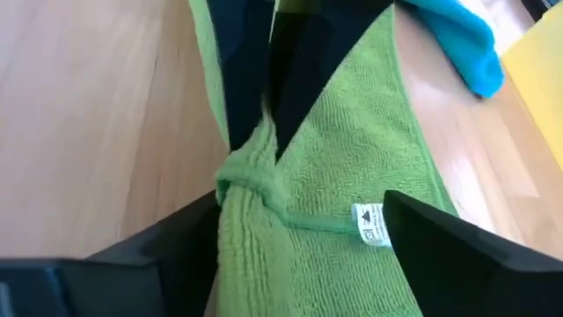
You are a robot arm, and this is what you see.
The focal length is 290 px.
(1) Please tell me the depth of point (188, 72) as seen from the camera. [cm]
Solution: ~13.9 cm
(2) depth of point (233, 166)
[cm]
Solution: ~8.4 cm
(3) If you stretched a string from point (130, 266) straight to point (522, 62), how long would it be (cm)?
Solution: ~40.4 cm
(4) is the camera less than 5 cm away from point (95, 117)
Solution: no
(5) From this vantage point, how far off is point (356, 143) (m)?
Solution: ~0.150 m
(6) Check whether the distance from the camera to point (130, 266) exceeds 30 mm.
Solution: yes
